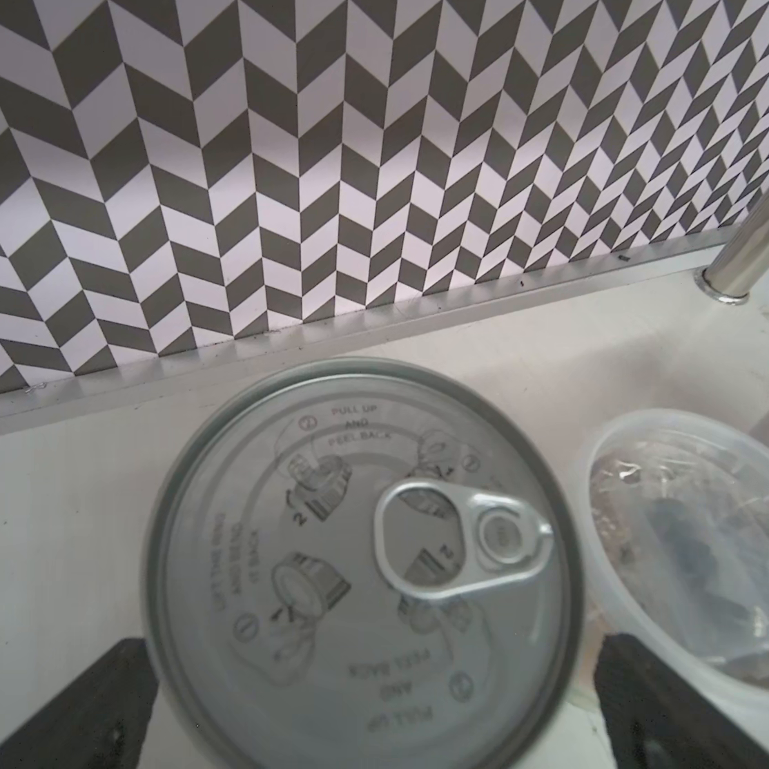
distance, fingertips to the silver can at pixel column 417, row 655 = 3 centimeters
